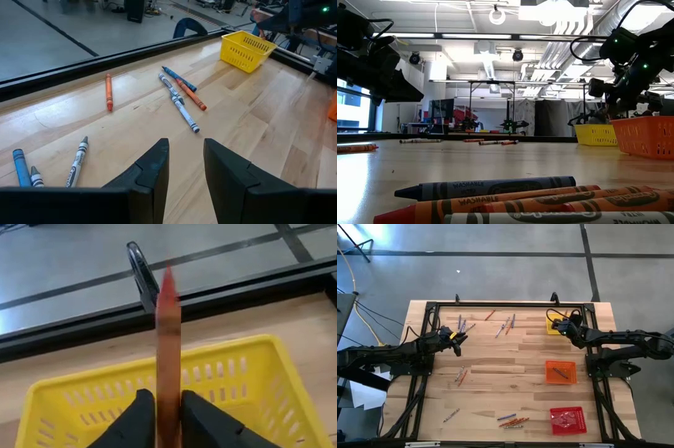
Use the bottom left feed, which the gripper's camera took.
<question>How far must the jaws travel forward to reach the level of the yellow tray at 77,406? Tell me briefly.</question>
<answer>7.2 cm or so.</answer>
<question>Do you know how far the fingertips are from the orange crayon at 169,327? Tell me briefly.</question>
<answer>The fingertips are 3.3 cm from the orange crayon at 169,327.</answer>
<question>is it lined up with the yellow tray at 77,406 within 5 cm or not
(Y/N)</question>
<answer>N.</answer>
